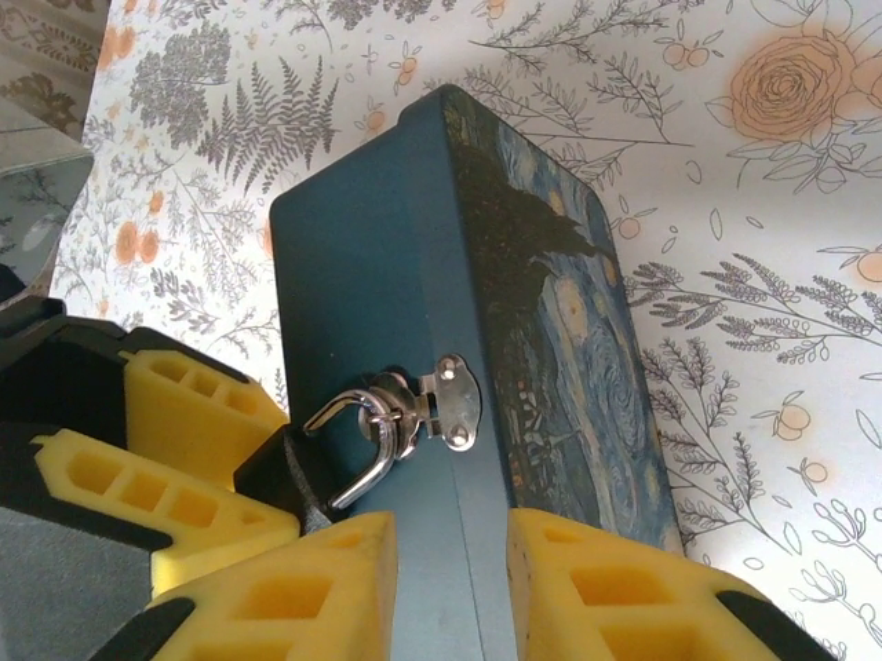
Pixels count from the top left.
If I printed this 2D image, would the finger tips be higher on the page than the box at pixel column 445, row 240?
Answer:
no
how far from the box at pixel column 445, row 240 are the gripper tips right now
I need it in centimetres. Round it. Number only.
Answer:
7
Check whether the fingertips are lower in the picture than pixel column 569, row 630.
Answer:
no
